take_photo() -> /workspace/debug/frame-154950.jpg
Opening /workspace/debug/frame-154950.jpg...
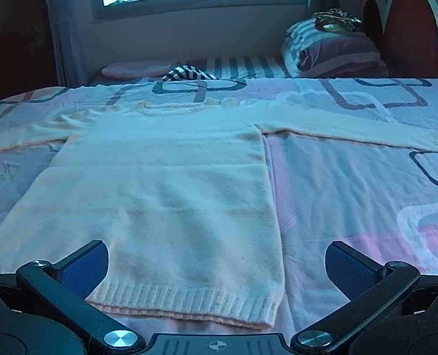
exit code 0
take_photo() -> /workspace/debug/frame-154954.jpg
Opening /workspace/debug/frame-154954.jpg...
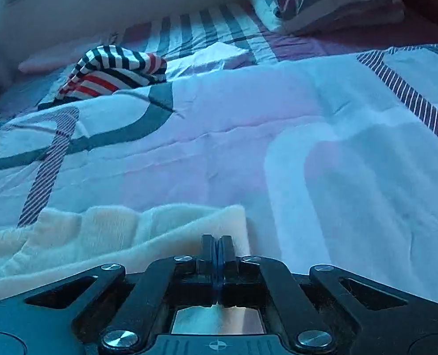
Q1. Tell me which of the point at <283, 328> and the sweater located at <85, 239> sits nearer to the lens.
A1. The point at <283, 328>.

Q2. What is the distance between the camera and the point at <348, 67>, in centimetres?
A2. 31 centimeters.

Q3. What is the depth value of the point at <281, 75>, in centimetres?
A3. 32 centimeters.

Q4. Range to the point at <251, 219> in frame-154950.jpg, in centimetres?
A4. 39 centimeters.

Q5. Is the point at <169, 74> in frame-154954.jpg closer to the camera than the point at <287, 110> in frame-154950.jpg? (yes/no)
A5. No.

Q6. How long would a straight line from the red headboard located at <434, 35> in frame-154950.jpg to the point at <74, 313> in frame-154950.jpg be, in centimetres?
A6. 174 centimeters.

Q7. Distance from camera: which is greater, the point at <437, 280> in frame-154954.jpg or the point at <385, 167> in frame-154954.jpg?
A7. The point at <385, 167> in frame-154954.jpg.

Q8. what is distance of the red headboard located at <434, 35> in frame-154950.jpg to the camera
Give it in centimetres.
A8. 124 centimeters.

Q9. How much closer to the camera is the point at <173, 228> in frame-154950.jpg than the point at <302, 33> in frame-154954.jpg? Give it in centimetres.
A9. 70 centimeters.

